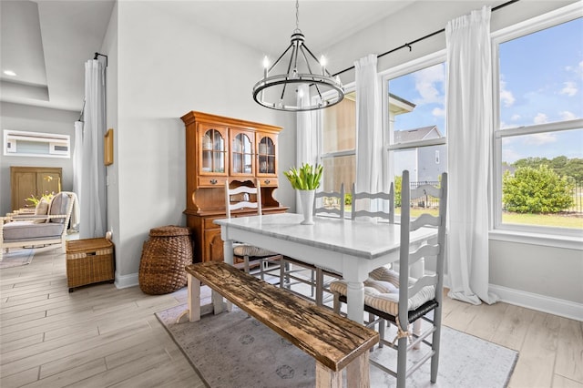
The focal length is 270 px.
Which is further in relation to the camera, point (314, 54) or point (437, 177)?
point (314, 54)

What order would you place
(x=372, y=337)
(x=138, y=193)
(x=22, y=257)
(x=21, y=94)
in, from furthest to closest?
(x=21, y=94) → (x=22, y=257) → (x=138, y=193) → (x=372, y=337)

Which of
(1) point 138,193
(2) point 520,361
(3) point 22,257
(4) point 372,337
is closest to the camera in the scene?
(4) point 372,337

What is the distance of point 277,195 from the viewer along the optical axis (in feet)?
14.2

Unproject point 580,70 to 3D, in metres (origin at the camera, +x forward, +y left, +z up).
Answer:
(2.20, -2.39, 1.02)

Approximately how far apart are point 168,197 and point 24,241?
2.88 m

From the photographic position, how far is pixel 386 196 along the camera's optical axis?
2.23m

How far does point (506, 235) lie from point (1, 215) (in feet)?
30.8

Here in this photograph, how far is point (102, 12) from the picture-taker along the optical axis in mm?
3104

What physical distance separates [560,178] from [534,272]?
33.5 inches

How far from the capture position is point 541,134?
7.77ft

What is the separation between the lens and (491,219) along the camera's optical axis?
2.56m

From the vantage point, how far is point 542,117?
2.36m

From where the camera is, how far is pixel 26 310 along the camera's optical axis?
236 cm

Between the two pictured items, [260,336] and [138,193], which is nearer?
[260,336]

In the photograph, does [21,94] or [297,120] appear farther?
[21,94]

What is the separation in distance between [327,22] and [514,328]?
372cm

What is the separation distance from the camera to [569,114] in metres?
2.22

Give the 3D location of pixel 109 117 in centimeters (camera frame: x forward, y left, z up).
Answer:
(318, 218, 92)

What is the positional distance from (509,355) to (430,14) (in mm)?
3211

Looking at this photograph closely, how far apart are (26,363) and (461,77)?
405cm

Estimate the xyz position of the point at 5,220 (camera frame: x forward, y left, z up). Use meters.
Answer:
(4.30, 4.62, -0.44)

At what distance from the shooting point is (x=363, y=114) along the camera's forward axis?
11.3 feet
